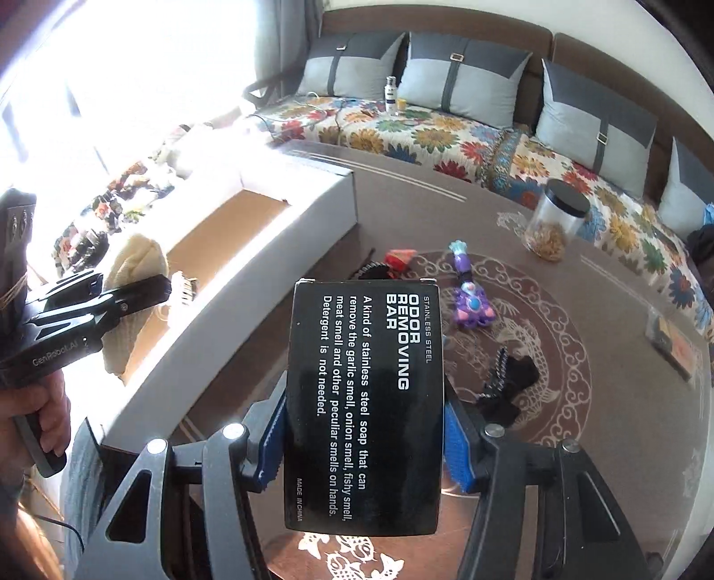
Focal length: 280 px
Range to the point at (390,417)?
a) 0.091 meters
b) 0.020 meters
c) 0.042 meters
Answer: a
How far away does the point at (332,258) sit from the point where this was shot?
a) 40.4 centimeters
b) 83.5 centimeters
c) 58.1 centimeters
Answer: a
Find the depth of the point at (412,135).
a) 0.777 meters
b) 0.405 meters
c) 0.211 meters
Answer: a
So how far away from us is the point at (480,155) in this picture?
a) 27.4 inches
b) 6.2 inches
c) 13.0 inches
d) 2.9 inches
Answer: a
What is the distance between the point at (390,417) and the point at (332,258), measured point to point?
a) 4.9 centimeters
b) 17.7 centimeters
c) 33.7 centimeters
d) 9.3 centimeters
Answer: c
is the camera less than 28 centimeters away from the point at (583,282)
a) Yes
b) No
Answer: b
